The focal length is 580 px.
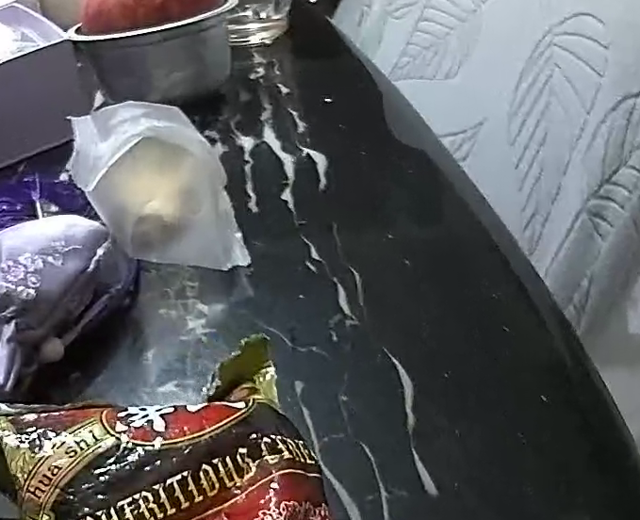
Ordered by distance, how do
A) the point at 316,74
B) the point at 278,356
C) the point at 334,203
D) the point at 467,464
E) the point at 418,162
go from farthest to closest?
the point at 316,74, the point at 418,162, the point at 334,203, the point at 278,356, the point at 467,464

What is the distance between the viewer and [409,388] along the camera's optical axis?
0.531 feet

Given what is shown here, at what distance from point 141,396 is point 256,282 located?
0.059 m

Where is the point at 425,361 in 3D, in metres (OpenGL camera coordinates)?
(0.032, -0.029, -0.170)

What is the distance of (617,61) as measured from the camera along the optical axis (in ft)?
1.001

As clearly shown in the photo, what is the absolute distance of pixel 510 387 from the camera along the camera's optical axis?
0.163 m

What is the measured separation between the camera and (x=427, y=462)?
14.3 centimetres

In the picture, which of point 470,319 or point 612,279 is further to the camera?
point 612,279

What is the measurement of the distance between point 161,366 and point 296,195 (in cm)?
10.2

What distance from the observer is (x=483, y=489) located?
0.447ft

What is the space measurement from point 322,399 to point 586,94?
28.2 centimetres

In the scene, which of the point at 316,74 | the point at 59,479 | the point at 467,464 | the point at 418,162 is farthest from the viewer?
the point at 316,74

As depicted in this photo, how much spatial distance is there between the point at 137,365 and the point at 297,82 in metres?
0.231

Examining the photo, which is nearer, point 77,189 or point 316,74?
point 77,189

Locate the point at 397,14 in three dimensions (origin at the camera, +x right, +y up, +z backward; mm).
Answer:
(85, 238, -527)

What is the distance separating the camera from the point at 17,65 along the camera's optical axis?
262 millimetres

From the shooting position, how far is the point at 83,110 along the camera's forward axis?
0.295 m

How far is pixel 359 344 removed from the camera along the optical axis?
0.575 feet

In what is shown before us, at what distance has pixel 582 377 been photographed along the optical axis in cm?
16.7

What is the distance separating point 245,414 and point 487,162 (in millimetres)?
351

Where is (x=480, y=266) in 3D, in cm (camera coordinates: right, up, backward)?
(5.8, 0.0, -20.6)

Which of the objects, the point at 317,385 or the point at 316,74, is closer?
the point at 317,385

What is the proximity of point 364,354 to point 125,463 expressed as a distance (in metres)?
0.096
